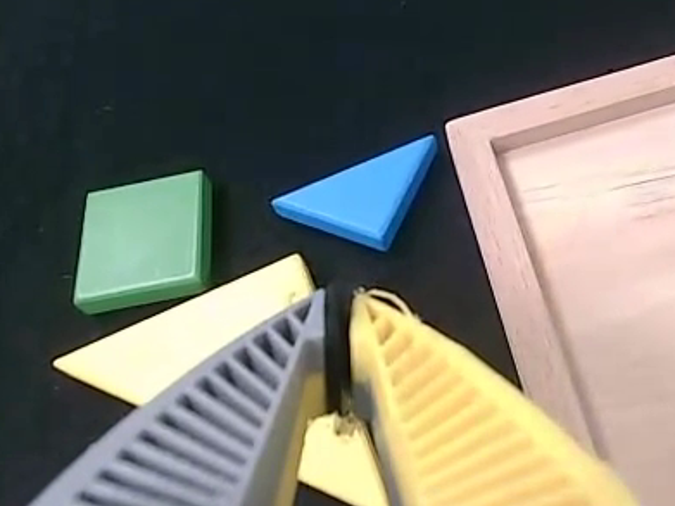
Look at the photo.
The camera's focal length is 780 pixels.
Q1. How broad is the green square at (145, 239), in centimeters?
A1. approx. 3.5 cm

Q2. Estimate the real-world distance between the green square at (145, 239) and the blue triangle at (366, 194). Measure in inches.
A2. approx. 2.3 in

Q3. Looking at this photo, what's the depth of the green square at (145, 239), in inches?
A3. approx. 8.0 in

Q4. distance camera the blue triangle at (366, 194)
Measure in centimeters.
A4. approx. 20.1 cm

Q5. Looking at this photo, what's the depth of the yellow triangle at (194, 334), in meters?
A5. approx. 0.187 m

